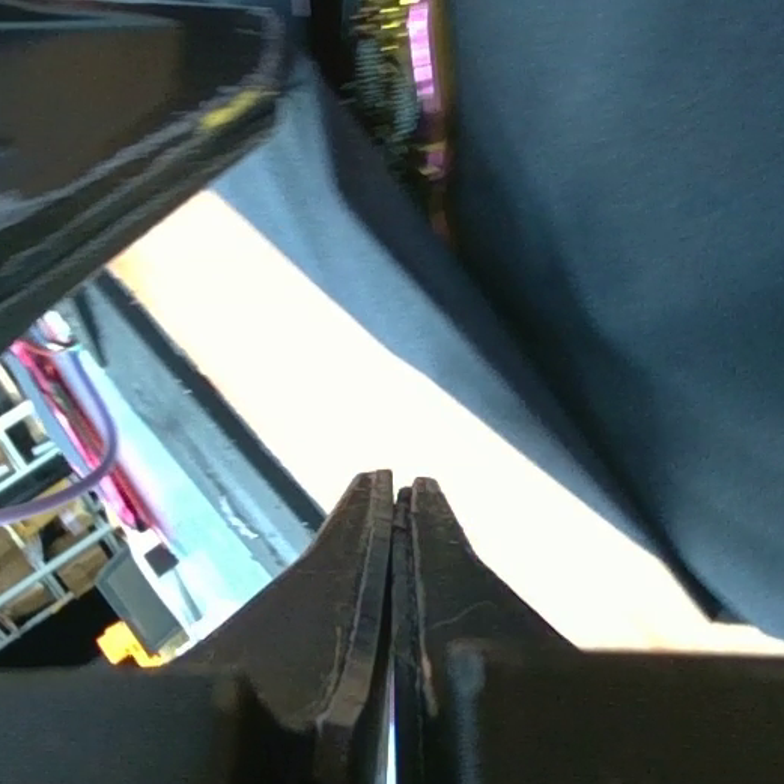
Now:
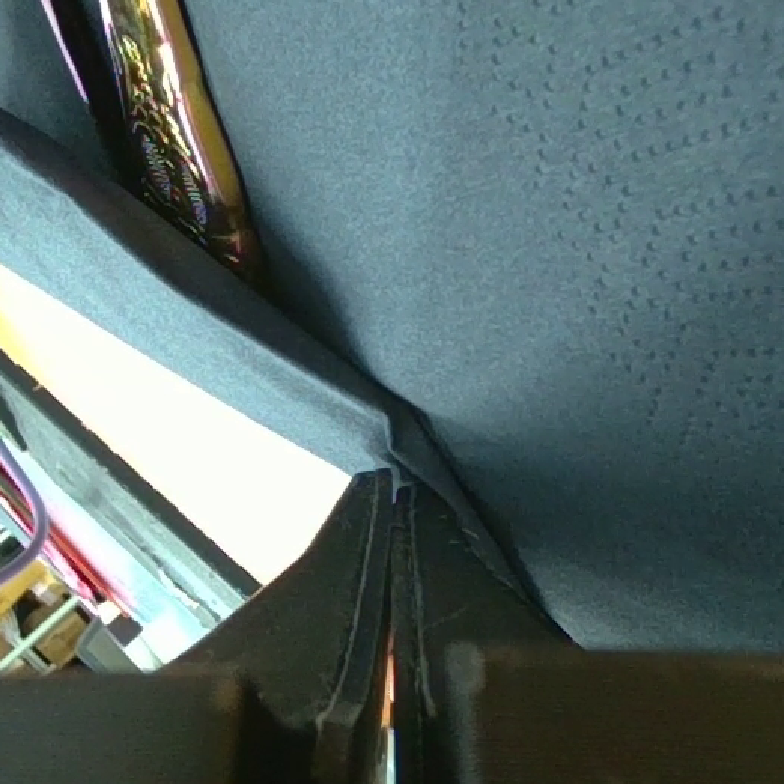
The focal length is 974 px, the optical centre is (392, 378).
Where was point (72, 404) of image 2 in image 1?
[166, 321]
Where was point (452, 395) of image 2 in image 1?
[641, 309]
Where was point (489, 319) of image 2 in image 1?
[698, 239]
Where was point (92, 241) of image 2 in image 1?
[288, 135]
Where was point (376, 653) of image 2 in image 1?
on the gripper
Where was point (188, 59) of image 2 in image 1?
out of view
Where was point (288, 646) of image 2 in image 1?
on the gripper
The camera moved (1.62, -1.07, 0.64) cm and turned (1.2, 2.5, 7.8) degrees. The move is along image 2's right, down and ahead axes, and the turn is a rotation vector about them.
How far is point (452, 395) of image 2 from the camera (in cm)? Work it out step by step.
Same point in image 1: (641, 309)
Lens distortion: small
With the camera's turn undone = (641, 309) rotated by (-1.2, -2.5, -7.8) degrees = (586, 300)
Disparity in x = 586 - 452 = 134 px
Pixels from centre = 586 - 392 = 194 px
Depth = (focal length · move right - pixels from centre · move ahead) / disparity = (974 · 1.62 - 194 · 0.64) / 134 = (1577.88 - 124.16) / 134 = 1453.72 / 134 = 10.8 cm
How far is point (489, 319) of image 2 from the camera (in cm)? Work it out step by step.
Same point in image 1: (698, 239)
Lens distortion: small
With the camera's turn undone = (698, 239) rotated by (-1.2, -2.5, -7.8) degrees = (631, 225)
Disparity in x = 631 - 489 = 142 px
Pixels from centre = 631 - 392 = 239 px
Depth = (focal length · move right - pixels from centre · move ahead) / disparity = (974 · 1.62 - 239 · 0.64) / 142 = (1577.88 - 152.96) / 142 = 1424.92 / 142 = 10.0 cm
